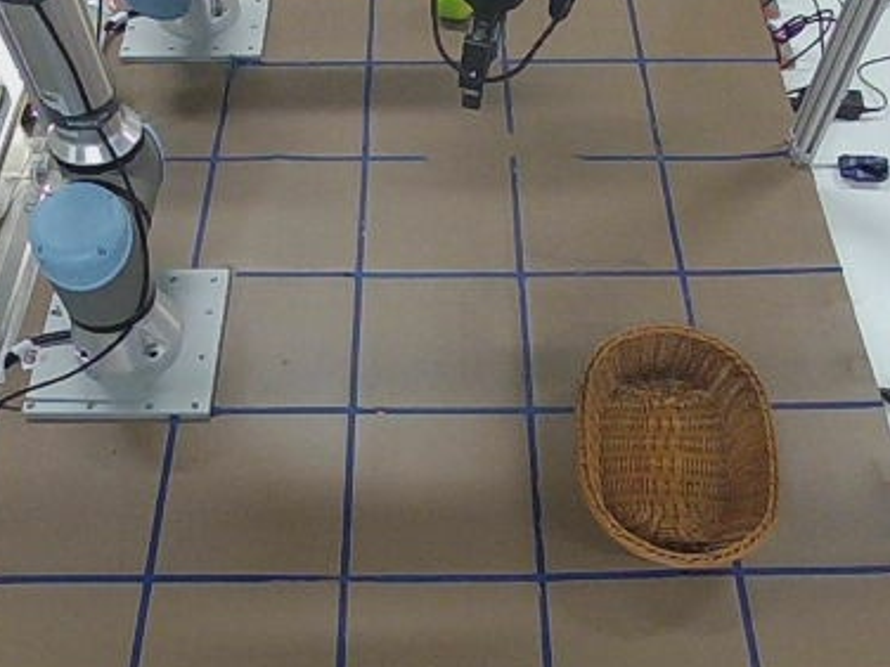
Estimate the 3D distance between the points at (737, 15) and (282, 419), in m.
1.17
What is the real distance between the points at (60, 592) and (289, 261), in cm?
57.4
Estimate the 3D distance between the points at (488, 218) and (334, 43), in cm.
50.1
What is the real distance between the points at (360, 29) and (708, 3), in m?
0.65
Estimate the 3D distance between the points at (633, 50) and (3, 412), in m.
1.21
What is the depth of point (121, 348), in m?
1.14
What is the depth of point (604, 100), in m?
1.50
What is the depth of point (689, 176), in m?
1.40
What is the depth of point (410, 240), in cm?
133.9
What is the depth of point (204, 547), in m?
1.09
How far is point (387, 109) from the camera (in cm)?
147.4
